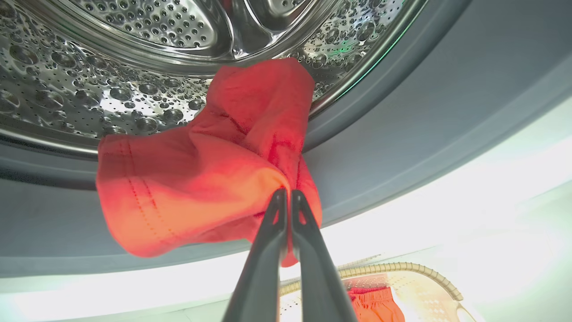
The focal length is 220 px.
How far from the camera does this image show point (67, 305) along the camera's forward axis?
13.6 cm

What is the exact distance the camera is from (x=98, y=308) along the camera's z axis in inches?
5.82

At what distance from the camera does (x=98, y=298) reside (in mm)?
140

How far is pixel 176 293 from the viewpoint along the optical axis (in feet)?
0.527

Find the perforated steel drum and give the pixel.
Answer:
(134, 89)

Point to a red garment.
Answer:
[201,188]

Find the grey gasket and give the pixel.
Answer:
(402, 134)
